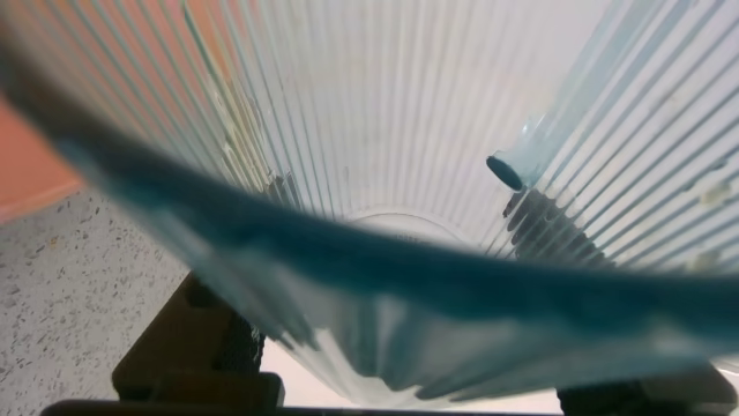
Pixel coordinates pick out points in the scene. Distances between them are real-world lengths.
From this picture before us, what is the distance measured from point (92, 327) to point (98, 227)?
0.209 feet

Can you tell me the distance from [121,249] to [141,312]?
2.60 inches

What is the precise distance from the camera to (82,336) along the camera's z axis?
0.679ft

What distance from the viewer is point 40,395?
189mm

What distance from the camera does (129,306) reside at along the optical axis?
9.63 inches

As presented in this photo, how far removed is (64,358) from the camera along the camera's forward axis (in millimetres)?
197

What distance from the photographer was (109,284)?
217 mm

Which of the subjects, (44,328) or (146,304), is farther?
(146,304)

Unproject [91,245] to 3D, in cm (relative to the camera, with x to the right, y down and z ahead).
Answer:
(-14.3, 1.7, 19.3)

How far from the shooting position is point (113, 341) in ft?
0.782

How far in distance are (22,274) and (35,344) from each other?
0.043 meters

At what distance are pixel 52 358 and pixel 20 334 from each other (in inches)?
1.24

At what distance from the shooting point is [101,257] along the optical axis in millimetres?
203

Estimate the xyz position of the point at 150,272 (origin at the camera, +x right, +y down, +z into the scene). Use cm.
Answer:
(-14.9, 4.1, 25.7)

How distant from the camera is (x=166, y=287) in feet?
0.944

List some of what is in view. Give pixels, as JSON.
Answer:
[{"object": "pink bowl", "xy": [34, 162]}, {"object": "ribbed cup", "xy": [381, 173]}]
